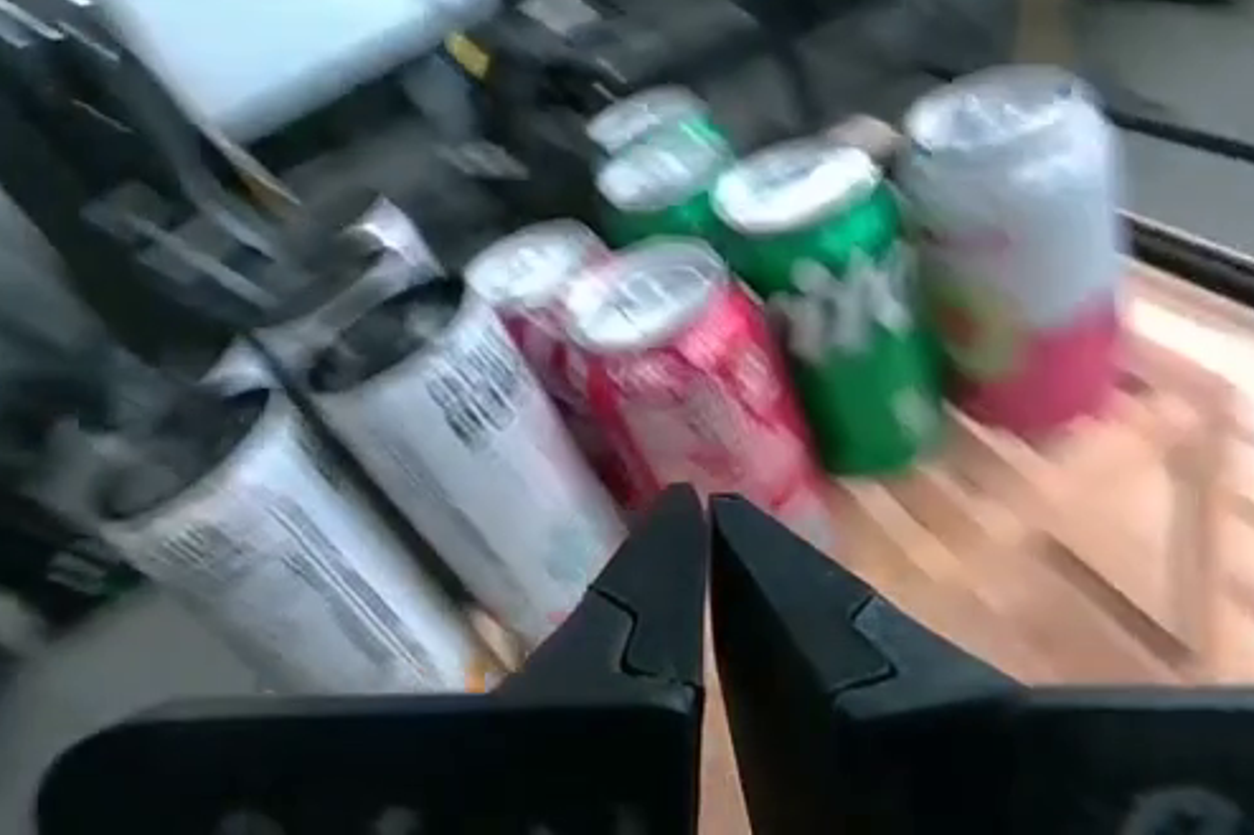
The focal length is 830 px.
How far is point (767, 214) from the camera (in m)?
0.268
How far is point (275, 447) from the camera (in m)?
0.212
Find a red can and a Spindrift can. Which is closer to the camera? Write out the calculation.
Red can: pixel (681, 381), depth ≈ 24.5 cm
Spindrift can: pixel (437, 407), depth ≈ 22.1 cm
Depths: 22.1 < 24.5
Closer to the camera: Spindrift can
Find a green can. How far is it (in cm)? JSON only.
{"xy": [805, 201], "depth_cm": 26.3}
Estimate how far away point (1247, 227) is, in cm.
186.1
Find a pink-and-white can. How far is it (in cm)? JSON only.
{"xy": [1009, 171], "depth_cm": 25.2}
